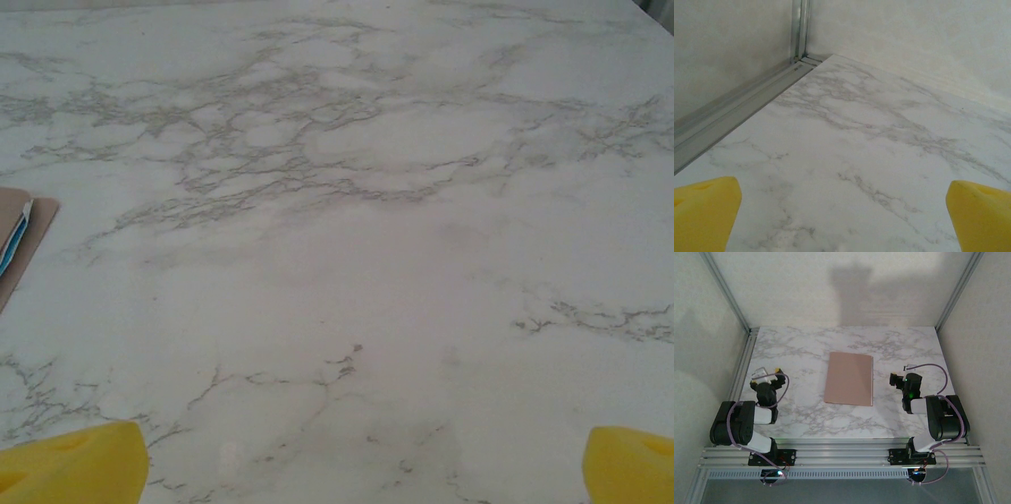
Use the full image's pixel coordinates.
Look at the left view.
Left/right offset of the files at (12,240) with respect to the end effector?
Options: left: 6 inches | right: 6 inches
-> left: 6 inches
How far does the camera sit from the files at (12,240)?
Options: 11 inches | 6 inches | 8 inches
-> 8 inches
